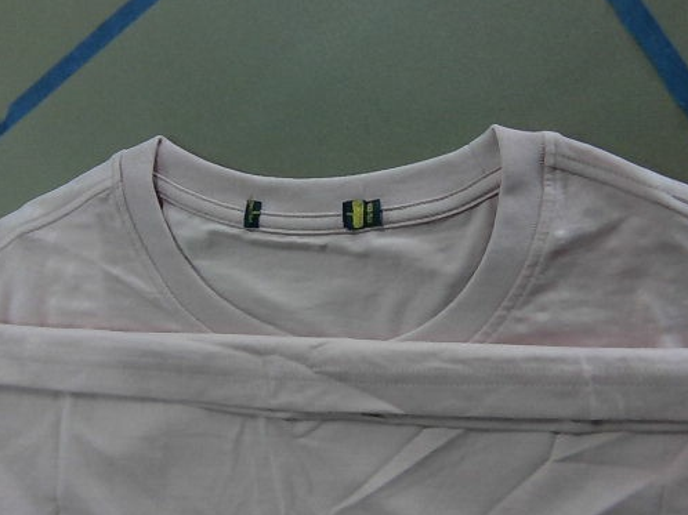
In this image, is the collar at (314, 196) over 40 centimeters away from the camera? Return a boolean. False
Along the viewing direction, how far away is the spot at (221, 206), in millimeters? About 291 millimeters.
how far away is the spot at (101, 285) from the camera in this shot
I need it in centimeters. About 30.8 centimeters.
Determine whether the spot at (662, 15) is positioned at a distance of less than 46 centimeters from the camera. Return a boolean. True
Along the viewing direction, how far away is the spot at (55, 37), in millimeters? About 311 millimeters.
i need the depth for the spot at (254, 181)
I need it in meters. About 0.286 meters.
